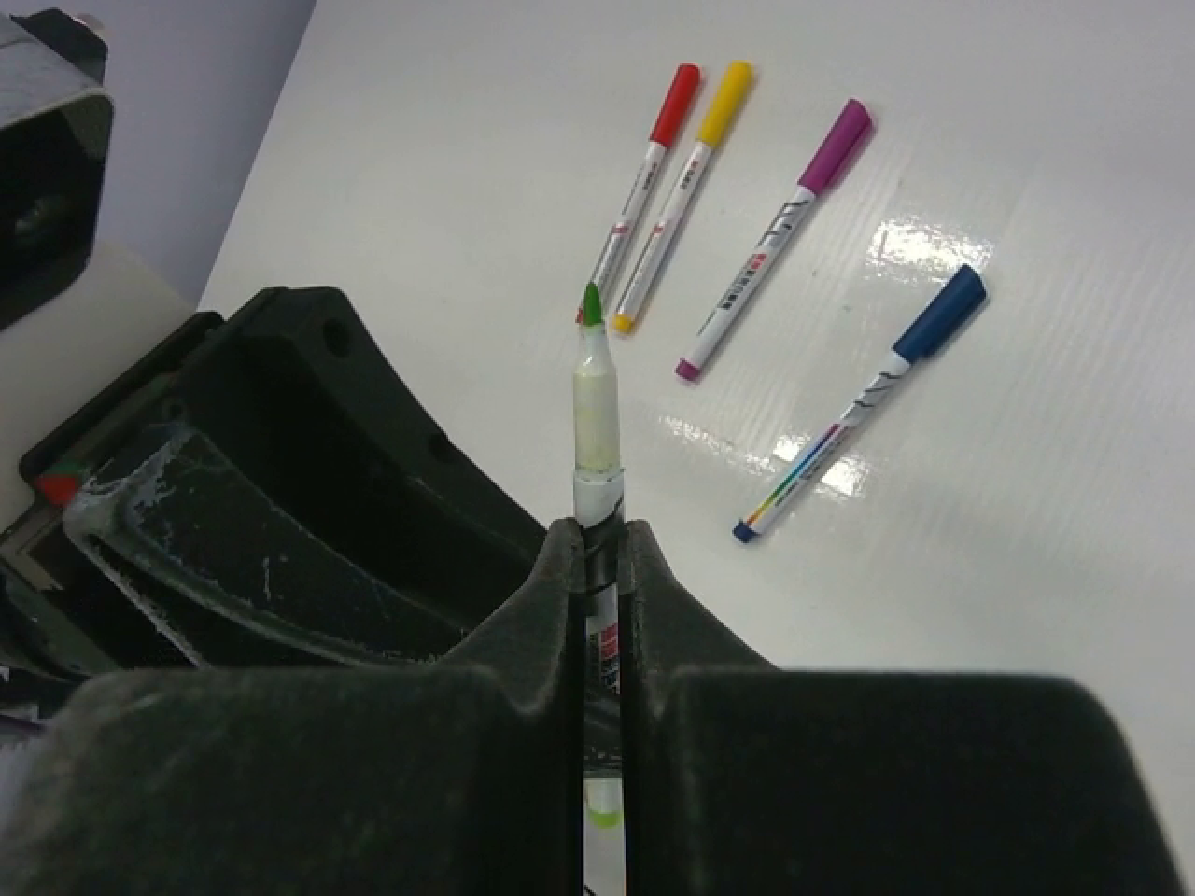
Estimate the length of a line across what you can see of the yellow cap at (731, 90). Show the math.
Real size ≈ 4.2 cm
Edges: (706, 142), (746, 62)
Size in pixels = √((746 - 706)² + (142 - 62)²) = 89 px
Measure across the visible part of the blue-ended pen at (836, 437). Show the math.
Real size ≈ 13.8 cm
Edges: (745, 542), (978, 277)
Size in pixels = √((978 - 745)² + (542 - 277)²) = 353 px
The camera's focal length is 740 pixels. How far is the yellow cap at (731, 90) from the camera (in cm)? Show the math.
Distance = focal length × real size / size in pixels = 740 × 4.2 / 89 = 34.9 cm
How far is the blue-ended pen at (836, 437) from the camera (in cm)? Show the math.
Distance = focal length × real size / size in pixels = 740 × 13.8 / 353 = 28.9 cm
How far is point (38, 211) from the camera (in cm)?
11.0
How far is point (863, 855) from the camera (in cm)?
3.0
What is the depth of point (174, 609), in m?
0.117
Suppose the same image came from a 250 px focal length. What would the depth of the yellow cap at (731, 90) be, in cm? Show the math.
Distance = focal length × real size / size in pixels = 250 × 4.2 / 89 = 11.8 cm
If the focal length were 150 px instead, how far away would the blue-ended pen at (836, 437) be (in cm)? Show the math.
Distance = focal length × real size / size in pixels = 150 × 13.8 / 353 = 5.9 cm
